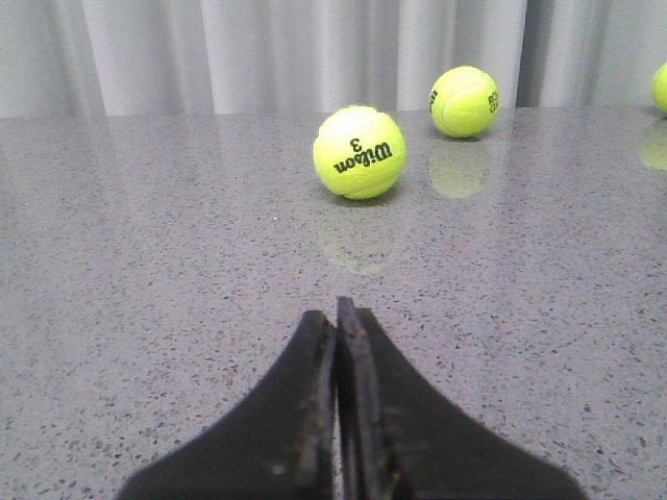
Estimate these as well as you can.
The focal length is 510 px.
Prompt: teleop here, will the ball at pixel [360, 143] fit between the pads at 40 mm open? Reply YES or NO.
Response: NO

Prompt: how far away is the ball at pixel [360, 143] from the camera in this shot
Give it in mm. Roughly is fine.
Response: Its depth is about 355 mm.

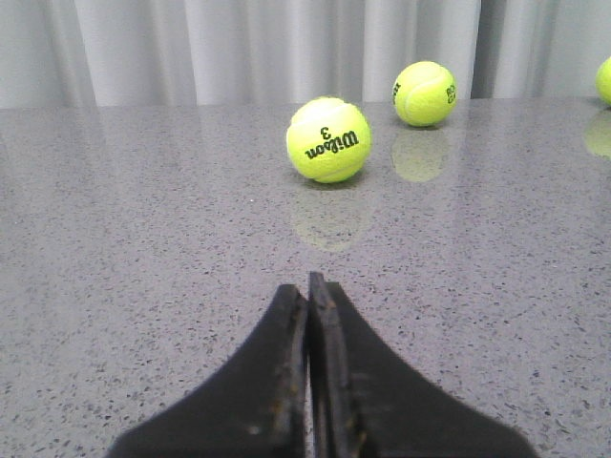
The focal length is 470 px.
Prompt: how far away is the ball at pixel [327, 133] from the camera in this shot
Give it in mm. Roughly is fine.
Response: Its depth is about 356 mm.

